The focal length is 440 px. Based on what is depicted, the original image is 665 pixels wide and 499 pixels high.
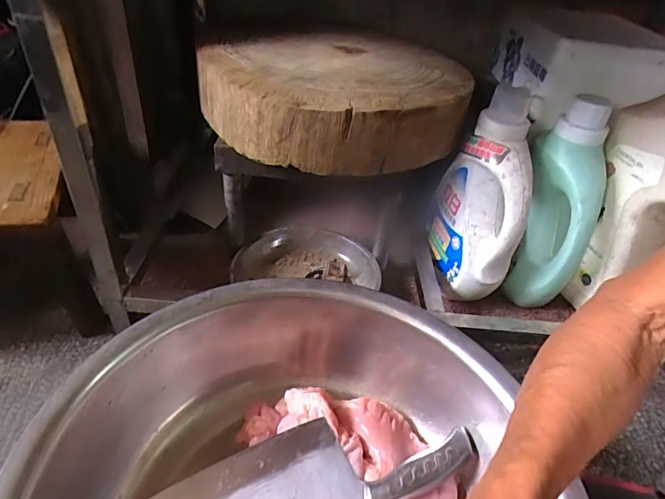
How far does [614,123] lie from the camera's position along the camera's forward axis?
24.10 inches

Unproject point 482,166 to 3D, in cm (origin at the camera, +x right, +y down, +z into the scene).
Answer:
(19.5, -10.8, 57.8)

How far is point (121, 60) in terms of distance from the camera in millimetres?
575

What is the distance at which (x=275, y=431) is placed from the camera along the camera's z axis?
48.1 cm

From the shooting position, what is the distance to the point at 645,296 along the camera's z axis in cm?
28.9

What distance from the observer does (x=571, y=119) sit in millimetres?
576

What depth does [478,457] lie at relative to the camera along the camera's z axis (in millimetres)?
450

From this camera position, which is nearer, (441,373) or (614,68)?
(441,373)

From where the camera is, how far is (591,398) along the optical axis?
0.265 m

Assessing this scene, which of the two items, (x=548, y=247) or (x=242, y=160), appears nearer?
(x=242, y=160)

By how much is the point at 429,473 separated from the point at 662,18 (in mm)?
917

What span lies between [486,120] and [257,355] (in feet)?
1.343

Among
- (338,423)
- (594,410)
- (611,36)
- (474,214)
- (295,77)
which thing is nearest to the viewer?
(594,410)

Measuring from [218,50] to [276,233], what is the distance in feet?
0.910

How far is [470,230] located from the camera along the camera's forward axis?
608mm

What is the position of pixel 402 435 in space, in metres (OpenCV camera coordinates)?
(0.074, 0.197, 0.471)

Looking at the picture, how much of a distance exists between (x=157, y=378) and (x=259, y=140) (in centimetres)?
28.7

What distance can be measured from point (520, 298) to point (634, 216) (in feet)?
0.616

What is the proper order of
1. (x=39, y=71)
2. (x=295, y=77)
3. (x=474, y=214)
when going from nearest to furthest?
(x=39, y=71), (x=295, y=77), (x=474, y=214)

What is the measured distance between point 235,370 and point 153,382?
0.085 metres

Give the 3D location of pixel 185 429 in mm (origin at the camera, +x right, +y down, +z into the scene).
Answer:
(-154, 188, 466)

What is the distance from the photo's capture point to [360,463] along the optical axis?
1.429 feet

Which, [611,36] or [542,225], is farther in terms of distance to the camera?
[611,36]
